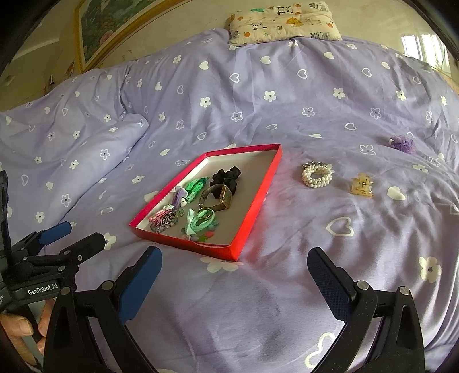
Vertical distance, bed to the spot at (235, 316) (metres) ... 0.020
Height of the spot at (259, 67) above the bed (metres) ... 0.248
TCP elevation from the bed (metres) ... 0.060
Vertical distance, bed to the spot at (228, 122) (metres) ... 0.062
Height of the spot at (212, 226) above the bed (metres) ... 0.000
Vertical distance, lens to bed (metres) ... 0.159
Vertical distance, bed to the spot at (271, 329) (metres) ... 0.019
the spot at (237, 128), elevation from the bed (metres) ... 0.043
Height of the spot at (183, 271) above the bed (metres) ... 0.027
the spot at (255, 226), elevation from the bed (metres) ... 0.000
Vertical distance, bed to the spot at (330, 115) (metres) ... 0.060
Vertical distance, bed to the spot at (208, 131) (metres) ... 0.049
